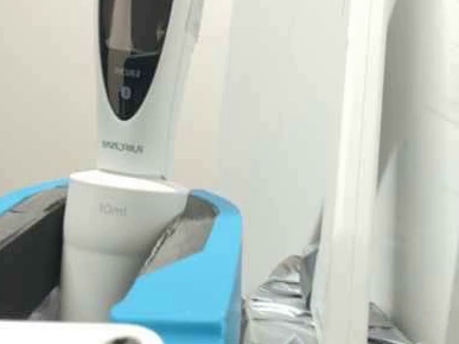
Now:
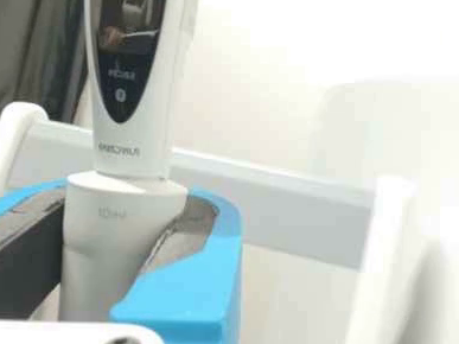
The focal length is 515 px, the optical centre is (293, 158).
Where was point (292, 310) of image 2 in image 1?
[245, 103]
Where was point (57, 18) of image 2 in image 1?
out of view
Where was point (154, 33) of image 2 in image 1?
moved
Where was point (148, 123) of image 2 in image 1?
moved
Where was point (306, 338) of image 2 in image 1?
[269, 114]
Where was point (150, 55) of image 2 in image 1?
moved
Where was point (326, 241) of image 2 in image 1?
out of view
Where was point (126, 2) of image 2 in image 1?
moved
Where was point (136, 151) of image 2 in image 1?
moved
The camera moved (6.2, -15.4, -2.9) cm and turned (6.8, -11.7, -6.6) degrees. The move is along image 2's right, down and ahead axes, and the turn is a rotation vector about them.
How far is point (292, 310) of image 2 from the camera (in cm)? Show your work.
In image 1: (245, 103)
Lens distortion: small
Corrected for the turn = (245, 103) rotated by (-6.8, 11.7, 6.6) degrees = (354, 165)
Parallax in y = 165 − 310 = -145 px
Pixels from centre = 165 − 158 = 7 px
Depth = (focal length × move down − pixels from centre × move ahead) / parallax = (515 × (-15.4) − 7 × (-2.9)) / (-145) = (-7931 − (-20.3)) / (-145) = -7910.7 / (-145) = 54.6 cm
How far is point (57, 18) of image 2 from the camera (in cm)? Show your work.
In image 1: out of view, so can't triangulate
Estimated depth ≈ 117.3 cm
